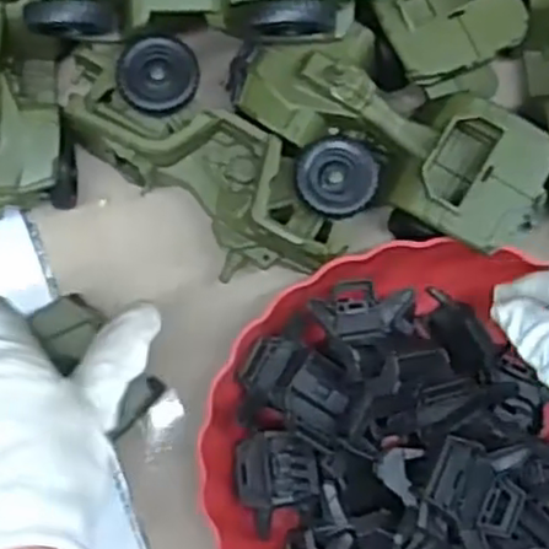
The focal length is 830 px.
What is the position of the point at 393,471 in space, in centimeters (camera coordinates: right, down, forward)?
(6.3, 10.4, 44.4)

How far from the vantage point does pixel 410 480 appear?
44.5 centimetres

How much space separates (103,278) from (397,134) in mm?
198

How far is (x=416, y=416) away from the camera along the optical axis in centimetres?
47.1

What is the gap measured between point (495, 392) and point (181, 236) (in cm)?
20.5

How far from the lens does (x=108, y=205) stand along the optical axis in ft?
1.685

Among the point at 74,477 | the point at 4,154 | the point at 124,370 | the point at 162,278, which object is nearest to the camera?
the point at 74,477

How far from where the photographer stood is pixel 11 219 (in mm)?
506

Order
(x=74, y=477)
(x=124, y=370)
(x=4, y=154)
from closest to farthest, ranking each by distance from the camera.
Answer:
1. (x=74, y=477)
2. (x=124, y=370)
3. (x=4, y=154)

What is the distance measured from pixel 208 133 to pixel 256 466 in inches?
7.40

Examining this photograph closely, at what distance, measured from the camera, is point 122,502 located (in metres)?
0.493

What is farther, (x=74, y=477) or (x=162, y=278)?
(x=162, y=278)

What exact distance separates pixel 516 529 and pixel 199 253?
9.29 inches

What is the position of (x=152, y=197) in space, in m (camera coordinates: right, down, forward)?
(-0.075, -0.048, 0.508)

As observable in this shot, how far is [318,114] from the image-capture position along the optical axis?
0.462 meters

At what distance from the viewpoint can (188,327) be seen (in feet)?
1.679

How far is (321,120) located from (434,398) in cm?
16.6

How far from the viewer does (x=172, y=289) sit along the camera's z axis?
512 millimetres

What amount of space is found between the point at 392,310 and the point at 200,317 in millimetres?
117

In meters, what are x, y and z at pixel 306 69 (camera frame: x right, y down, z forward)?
(0.017, -0.112, 0.452)

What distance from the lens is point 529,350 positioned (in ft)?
1.293

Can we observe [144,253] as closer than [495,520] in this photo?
No

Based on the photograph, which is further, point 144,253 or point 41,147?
point 144,253
